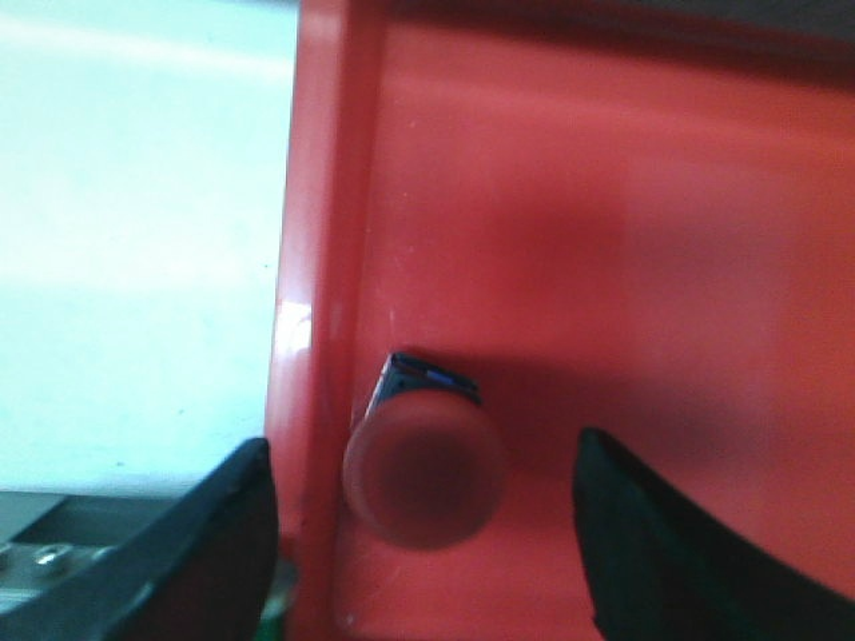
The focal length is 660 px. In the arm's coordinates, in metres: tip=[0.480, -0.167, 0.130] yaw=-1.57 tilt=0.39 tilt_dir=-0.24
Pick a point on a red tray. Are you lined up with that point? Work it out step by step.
Red tray: at (641, 241)
Spot straight below the gripper: (427, 454)
Gap right in the image ≈ 0.080 m
Gap up in the image ≈ 0.054 m
Image right, in the arm's axes = (cos(yaw), sin(yaw)) = (cos(-1.57), sin(-1.57)) = (0.001, -1.000)
Image up, in the arm's axes = (-sin(yaw), cos(yaw)) = (1.000, 0.001)
Move = gap right × image right + gap up × image up = 0.080 × (0.001, -1.000) + 0.054 × (1.000, 0.001) = (0.054, -0.080) m
New position = tip + move = (0.480, -0.167) + (0.054, -0.080) = (0.534, -0.247) m
Length of the move = √(0.054² + (-0.080)²) = 0.097 m
Lined up (within 0.02 m)? 0.097 ≥ 0.02, so no
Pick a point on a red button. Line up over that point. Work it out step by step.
Red button: at (425, 478)
Spot straight below the gripper: (427, 454)
Gap right in the image ≈ -0.001 m
Gap up in the image ≈ -0.005 m
Image right, in the arm's axes = (cos(yaw), sin(yaw)) = (cos(-1.57), sin(-1.57)) = (0.001, -1.000)
Image up, in the arm's axes = (-sin(yaw), cos(yaw)) = (1.000, 0.001)
Move = gap right × image right + gap up × image up = -0.001 × (0.001, -1.000) + (-0.005) × (1.000, 0.001) = (-0.005, 0.001) m
New position = tip + move = (0.480, -0.167) + (-0.005, 0.001) = (0.475, -0.166) m
Length of the move = √((-0.005)² + 0.001²) = 0.005 m
Lined up already (within 0.02 m)? 0.005 < 0.02, so yes
